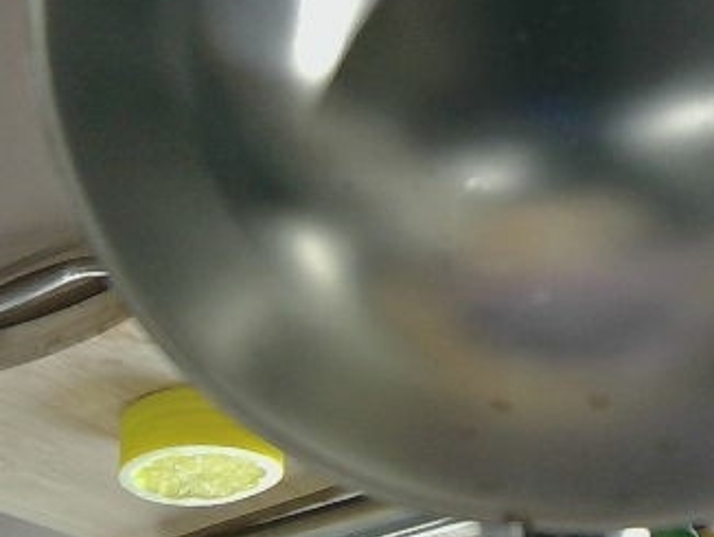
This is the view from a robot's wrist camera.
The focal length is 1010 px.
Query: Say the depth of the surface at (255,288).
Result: About 4.1 inches
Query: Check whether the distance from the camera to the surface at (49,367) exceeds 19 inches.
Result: No
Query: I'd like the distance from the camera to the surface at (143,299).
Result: About 3.9 inches
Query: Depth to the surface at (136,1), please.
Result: About 4.0 inches
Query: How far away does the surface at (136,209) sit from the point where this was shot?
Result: About 4.0 inches
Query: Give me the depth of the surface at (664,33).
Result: About 4.3 inches
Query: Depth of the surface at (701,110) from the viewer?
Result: About 4.2 inches
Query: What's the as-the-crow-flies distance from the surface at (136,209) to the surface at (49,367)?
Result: About 10.5 inches
